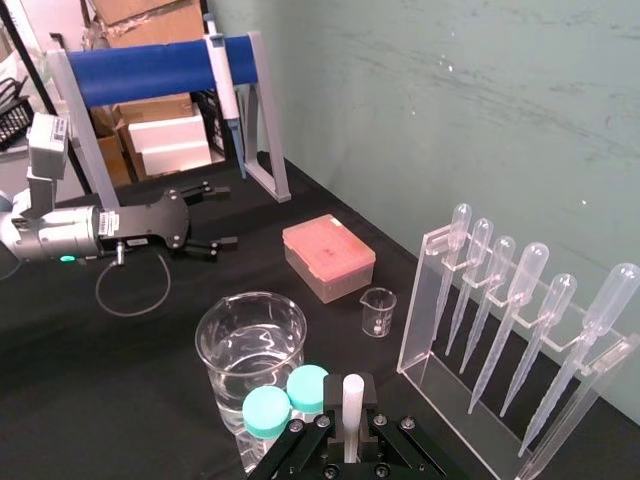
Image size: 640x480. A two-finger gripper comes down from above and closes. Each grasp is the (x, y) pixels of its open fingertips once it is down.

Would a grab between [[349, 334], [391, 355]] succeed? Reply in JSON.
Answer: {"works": false, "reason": "misses"}

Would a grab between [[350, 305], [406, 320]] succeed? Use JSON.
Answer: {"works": true}

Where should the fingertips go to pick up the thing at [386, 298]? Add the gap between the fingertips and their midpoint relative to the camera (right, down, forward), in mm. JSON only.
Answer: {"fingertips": [[351, 312], [401, 319]], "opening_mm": 61, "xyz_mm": [65, 86, 487]}

